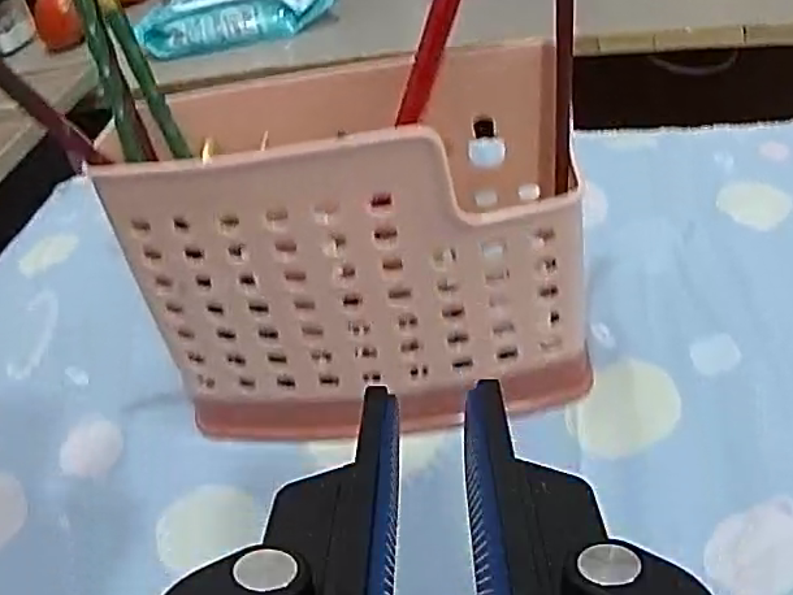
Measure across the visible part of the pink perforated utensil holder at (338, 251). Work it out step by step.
Real size ≈ 17.7 cm
Opposite edges: (140, 284), (580, 217)
Size in the image = √((580 − 140)² + (284 − 217)²) = 445 px
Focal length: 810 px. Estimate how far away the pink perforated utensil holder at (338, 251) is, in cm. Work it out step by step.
Depth = focal length × real size ÷ size in the image = 810 × 17.7 ÷ 445 = 32.2 cm
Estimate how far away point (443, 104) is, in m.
0.329
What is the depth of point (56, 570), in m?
0.299
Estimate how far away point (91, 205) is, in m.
0.552
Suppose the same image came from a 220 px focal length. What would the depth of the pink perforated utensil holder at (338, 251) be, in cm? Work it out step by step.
Depth = focal length × real size ÷ size in the image = 220 × 17.7 ÷ 445 = 8.8 cm
